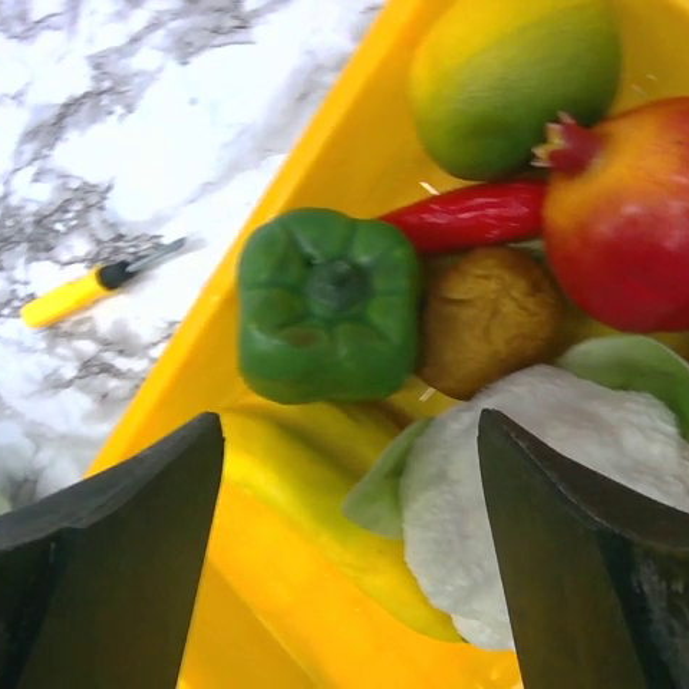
For my lab report, what is the width of the green pepper at [330, 280]? Round it. -> about 6 cm
The green pepper at [330, 280] or the yellow tray at [282, 620]: which one is farther away from the camera? -> the yellow tray
